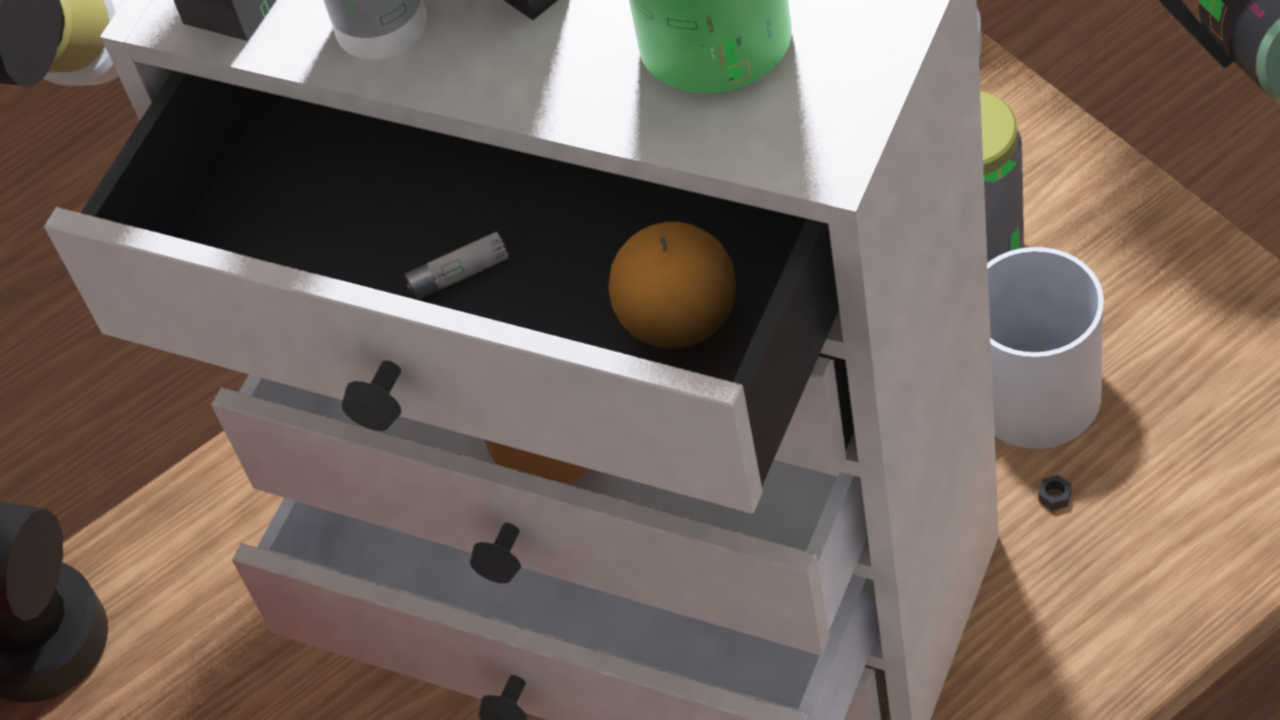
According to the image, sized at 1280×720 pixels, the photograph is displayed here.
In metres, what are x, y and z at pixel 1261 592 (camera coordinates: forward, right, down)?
(1.542, 0.388, 0.145)

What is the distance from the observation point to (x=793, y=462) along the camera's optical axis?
1.249m

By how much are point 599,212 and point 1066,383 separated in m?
0.459

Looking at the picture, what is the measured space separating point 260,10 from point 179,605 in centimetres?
58.3

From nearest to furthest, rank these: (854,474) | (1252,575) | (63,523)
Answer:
(854,474) → (1252,575) → (63,523)

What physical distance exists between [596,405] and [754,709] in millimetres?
290

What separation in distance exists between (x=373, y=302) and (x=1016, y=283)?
2.060ft

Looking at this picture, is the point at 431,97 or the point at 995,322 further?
the point at 995,322

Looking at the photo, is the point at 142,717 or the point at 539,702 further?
the point at 142,717

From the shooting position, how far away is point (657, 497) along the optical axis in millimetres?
1375

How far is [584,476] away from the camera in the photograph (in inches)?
54.70

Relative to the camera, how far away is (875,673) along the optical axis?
1450 millimetres

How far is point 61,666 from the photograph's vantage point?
1.597 m

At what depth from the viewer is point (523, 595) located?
1.473 m

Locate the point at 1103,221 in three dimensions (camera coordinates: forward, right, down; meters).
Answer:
(1.724, 0.324, -0.097)

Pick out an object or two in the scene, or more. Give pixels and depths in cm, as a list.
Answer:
- battery (456, 266): 120.2 cm
- nut (1055, 484): 160.1 cm

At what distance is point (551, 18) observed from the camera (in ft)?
3.820

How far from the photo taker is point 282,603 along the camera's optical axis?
1.438 meters
